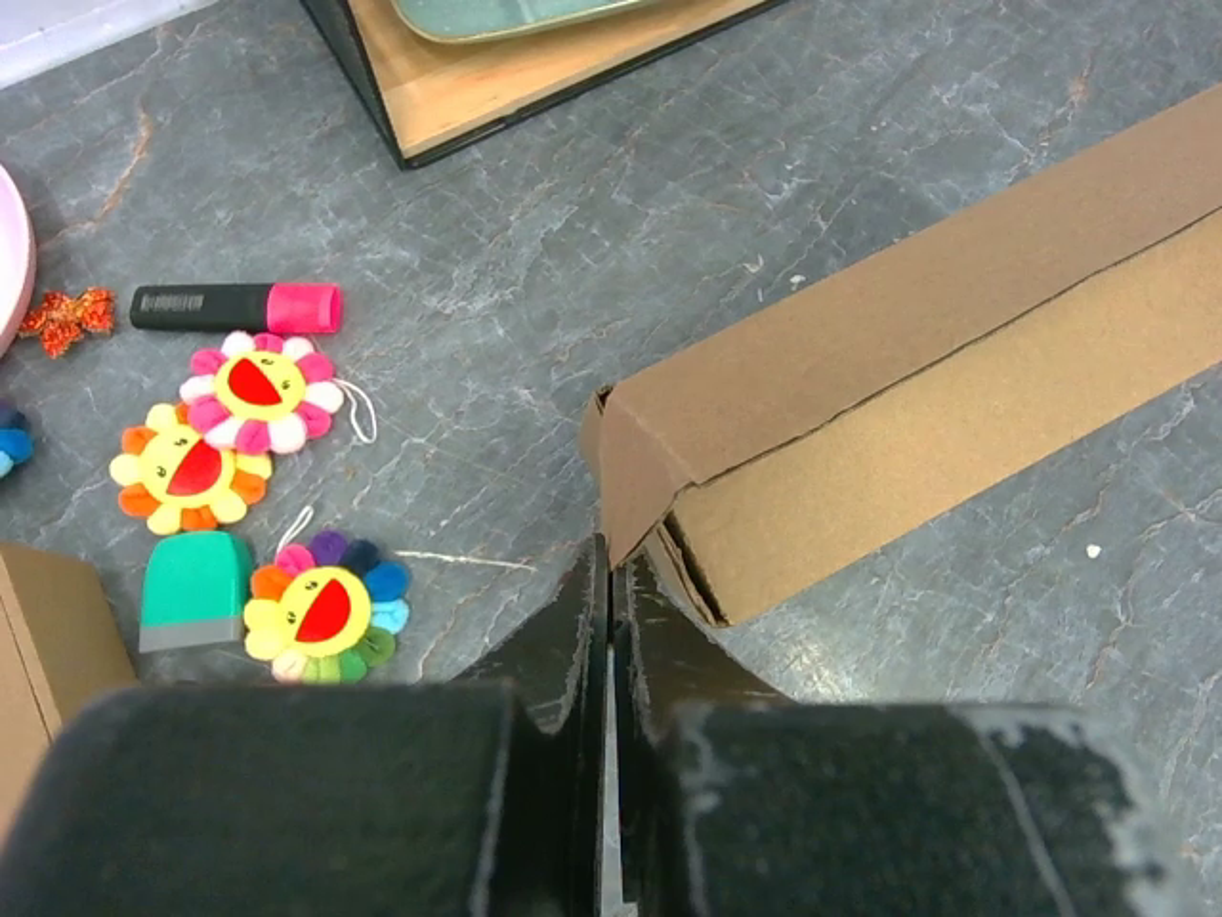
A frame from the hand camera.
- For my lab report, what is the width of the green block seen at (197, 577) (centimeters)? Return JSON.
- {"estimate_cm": 4.5}
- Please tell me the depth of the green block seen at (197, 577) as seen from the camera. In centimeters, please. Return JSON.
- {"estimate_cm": 33.1}
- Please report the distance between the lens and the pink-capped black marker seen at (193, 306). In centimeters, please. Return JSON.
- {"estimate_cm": 38.0}
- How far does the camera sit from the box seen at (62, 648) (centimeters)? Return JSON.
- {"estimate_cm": 29.5}
